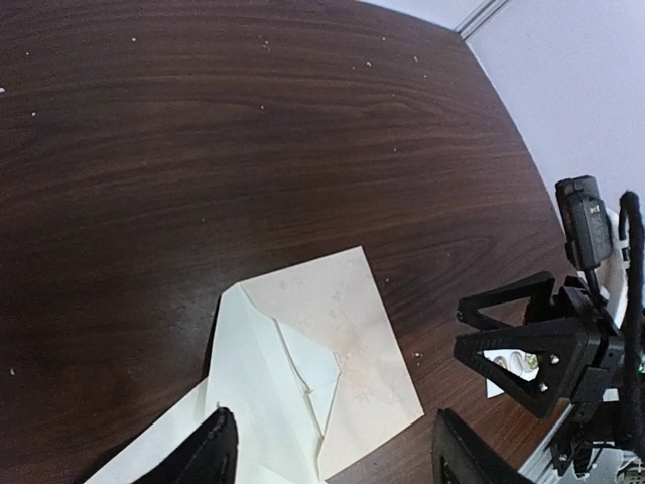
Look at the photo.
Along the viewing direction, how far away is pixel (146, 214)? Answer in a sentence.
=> The z-distance from the camera to pixel (146, 214) is 22 cm.
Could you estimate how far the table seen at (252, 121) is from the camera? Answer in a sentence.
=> The table seen at (252, 121) is at a depth of 28 cm.
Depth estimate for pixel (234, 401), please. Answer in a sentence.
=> The camera is separated from pixel (234, 401) by 21 cm.
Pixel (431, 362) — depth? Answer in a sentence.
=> The distance between the camera and pixel (431, 362) comes out to 29 cm.
